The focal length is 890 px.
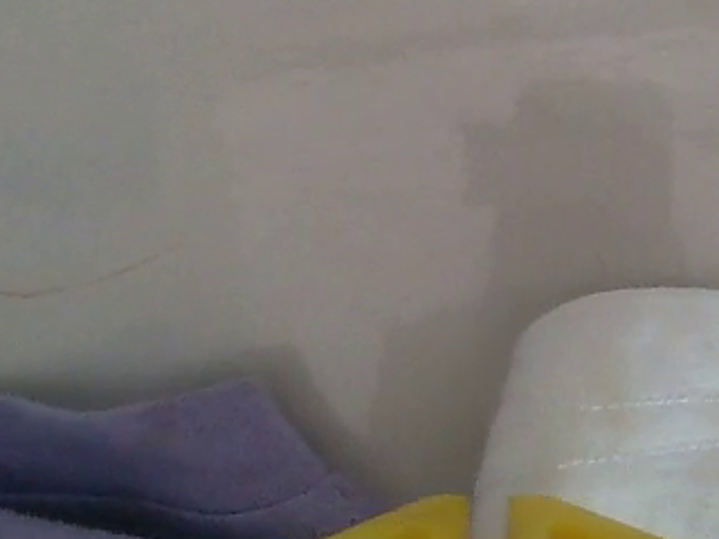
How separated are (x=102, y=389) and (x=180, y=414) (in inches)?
0.83

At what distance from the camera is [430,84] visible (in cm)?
12.1

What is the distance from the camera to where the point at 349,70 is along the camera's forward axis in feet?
0.41

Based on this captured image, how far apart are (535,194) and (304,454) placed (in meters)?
0.05

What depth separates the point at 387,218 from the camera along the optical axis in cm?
12.5

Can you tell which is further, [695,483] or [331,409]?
[331,409]

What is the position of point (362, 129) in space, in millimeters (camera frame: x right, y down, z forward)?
(1, -20, 124)

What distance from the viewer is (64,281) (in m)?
0.14

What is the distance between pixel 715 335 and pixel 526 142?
36 mm

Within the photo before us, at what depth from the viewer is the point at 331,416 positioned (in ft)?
0.42

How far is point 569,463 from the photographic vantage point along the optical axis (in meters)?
0.11

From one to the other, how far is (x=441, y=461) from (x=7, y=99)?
8.3 centimetres

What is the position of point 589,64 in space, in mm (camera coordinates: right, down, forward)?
(31, -28, 116)

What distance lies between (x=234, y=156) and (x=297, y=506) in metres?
0.05

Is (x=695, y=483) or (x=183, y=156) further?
(x=183, y=156)

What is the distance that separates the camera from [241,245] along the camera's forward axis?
0.13 m

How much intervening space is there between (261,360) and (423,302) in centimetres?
2.5

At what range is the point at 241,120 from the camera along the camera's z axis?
0.13 meters

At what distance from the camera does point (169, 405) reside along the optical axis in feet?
0.40

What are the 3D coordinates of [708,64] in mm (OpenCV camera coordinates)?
(47, -28, 112)
